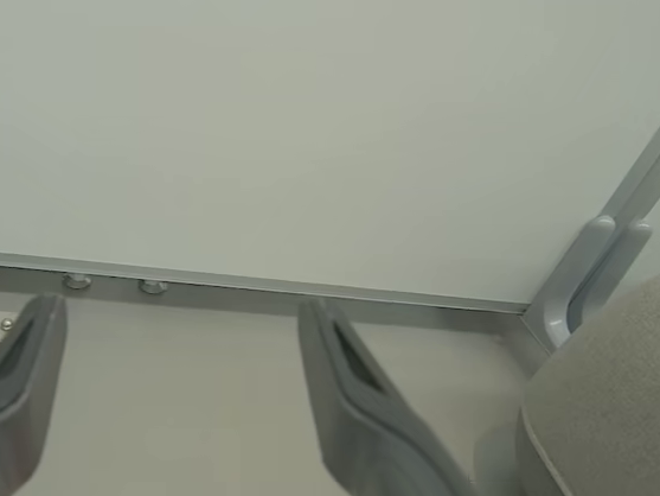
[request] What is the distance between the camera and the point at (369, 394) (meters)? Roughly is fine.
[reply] Roughly 0.08m
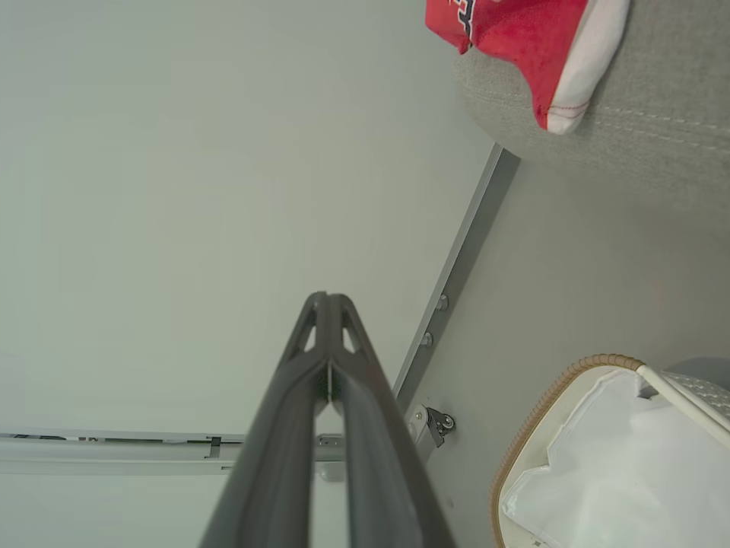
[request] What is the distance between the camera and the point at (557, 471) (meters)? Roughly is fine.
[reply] Roughly 0.46m
